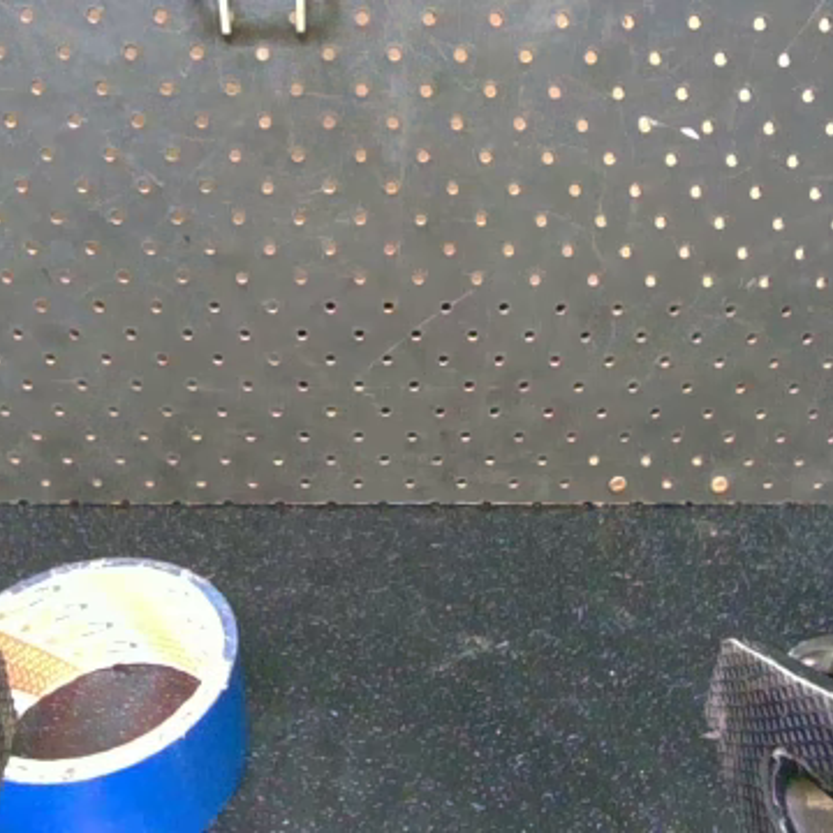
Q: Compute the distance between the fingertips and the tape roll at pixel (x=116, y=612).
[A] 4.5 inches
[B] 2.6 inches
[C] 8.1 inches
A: [C] 8.1 inches
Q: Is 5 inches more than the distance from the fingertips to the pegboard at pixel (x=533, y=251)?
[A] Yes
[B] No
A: [B] No
